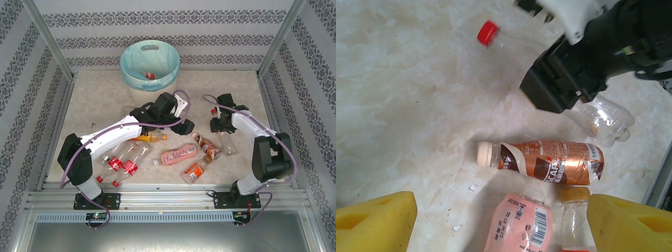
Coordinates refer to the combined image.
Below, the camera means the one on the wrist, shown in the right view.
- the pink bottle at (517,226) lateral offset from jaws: right: 16 millimeters
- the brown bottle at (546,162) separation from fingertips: 173 millimeters
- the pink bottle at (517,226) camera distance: 214 millimeters
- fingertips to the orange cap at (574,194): 214 millimeters
